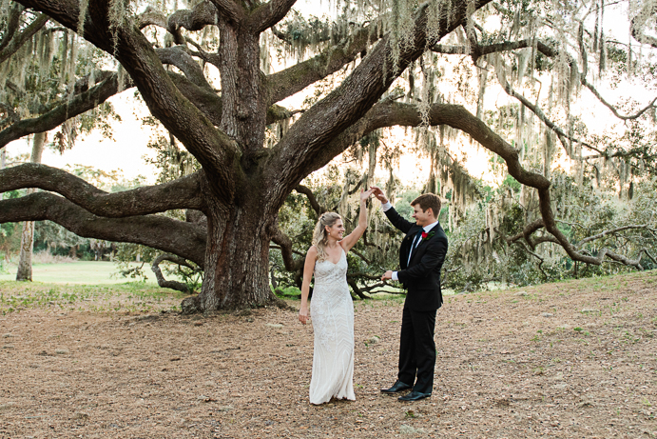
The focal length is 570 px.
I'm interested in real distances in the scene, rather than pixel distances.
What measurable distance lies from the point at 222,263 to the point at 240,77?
2.76 meters

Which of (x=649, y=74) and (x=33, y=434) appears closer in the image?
(x=33, y=434)

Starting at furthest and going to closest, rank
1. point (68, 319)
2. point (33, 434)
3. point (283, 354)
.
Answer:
point (68, 319), point (283, 354), point (33, 434)

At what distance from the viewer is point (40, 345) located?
6.28 metres

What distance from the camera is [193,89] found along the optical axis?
8969 millimetres

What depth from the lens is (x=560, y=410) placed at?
3.59 meters

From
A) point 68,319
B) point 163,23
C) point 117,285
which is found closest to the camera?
point 68,319

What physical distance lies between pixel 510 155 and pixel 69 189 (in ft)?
21.3

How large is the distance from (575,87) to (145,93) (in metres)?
5.77

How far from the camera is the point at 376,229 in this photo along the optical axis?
1172cm

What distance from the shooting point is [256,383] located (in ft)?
15.2

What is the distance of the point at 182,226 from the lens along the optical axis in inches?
348

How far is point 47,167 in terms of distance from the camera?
821 cm

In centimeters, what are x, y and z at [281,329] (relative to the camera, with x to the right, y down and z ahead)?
(-56, 133, 683)

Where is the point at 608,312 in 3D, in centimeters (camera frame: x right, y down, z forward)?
(331, 110, 666)

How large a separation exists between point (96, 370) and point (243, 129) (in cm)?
436

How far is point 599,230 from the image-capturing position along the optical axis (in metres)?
12.8

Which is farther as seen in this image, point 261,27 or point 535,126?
point 535,126

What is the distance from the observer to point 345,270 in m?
4.36

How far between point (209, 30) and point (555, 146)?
695cm

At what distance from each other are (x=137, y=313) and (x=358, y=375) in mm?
4952

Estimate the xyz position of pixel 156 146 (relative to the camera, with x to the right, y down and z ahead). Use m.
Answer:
(-3.85, -1.64, 12.78)

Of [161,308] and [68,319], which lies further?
[161,308]
